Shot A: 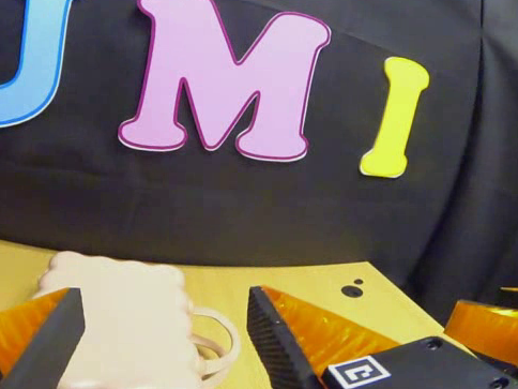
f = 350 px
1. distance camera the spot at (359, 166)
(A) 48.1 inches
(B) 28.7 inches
B
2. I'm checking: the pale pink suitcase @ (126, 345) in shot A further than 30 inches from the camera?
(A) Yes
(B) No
B
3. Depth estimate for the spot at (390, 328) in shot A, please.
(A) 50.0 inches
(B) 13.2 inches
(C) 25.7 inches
C
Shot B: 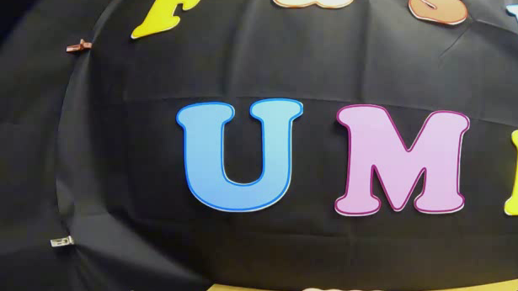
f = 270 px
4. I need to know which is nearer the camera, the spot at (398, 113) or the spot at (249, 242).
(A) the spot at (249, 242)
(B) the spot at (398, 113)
B
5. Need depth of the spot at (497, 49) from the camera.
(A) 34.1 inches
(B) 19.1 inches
B
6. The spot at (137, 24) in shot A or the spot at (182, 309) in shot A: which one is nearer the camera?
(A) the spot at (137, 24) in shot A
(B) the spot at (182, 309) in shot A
B
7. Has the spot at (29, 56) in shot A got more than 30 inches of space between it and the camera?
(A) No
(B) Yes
A
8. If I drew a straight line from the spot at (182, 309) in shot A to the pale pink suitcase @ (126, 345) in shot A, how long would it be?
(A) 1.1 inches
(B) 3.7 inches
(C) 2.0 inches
B
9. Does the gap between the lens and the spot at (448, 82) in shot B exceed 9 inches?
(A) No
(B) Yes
B
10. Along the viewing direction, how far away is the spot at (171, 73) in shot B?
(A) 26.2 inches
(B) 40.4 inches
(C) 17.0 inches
A
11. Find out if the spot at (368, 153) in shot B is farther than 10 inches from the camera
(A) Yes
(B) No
A
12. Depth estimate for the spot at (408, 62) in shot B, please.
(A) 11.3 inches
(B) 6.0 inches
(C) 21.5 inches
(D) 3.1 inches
C
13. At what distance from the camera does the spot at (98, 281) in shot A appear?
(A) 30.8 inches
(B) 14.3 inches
B
